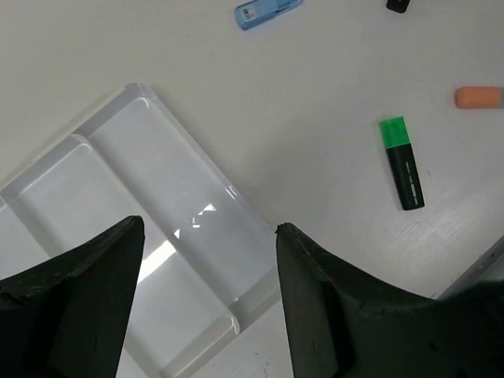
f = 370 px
1. From the fingertips, how far forward (along the gripper axis) is the blue highlighter? A rough figure will do. Write numbers in words.
three hundred thirty-eight millimetres
2. Find the left/right offset of the blue highlighter relative to the tips of the gripper. A rough figure will do. Write numbers in words.
right by forty-nine millimetres
